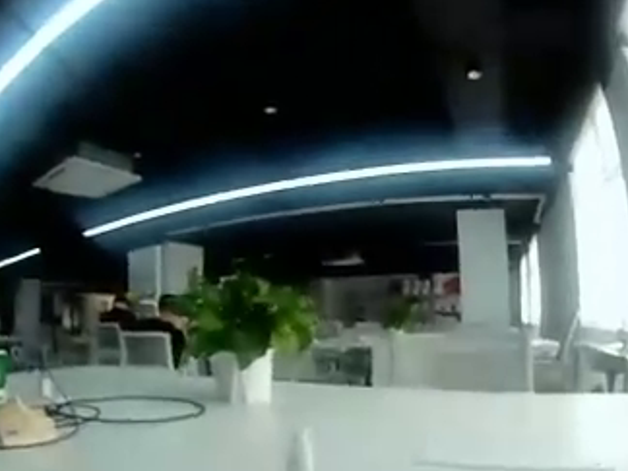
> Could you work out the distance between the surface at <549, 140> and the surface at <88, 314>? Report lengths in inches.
About 226.7 in.
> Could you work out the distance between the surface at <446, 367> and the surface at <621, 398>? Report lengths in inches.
About 22.1 in.
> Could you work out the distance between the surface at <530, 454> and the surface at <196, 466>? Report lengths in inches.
About 19.2 in.
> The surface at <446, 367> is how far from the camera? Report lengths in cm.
About 119.3 cm.
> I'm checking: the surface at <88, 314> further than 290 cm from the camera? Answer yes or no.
Yes.
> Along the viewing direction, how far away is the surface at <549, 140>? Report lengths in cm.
About 350.6 cm.
